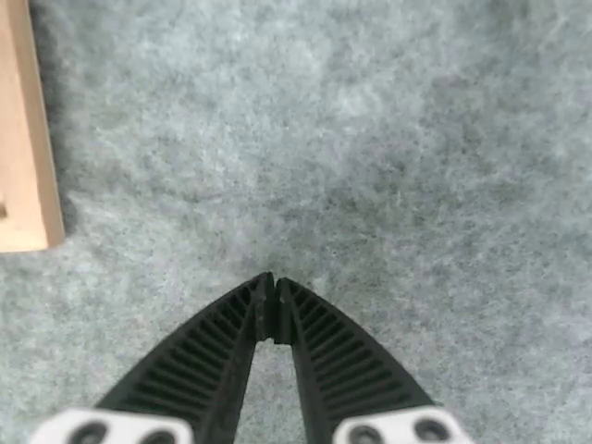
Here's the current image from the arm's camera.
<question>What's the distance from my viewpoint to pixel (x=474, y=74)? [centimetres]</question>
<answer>12.0 centimetres from the camera.</answer>
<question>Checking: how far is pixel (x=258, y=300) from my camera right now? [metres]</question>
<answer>Approximately 0.112 metres.</answer>
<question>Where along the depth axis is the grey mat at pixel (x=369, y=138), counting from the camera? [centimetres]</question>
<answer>12.2 centimetres, roughly.</answer>
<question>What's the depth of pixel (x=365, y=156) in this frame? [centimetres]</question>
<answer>Pixel (x=365, y=156) sits about 12.3 centimetres away.</answer>
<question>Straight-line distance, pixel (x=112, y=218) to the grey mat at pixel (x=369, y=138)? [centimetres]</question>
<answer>I'd say 7.9 centimetres.</answer>
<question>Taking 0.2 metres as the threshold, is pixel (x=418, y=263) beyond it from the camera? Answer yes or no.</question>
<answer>no</answer>
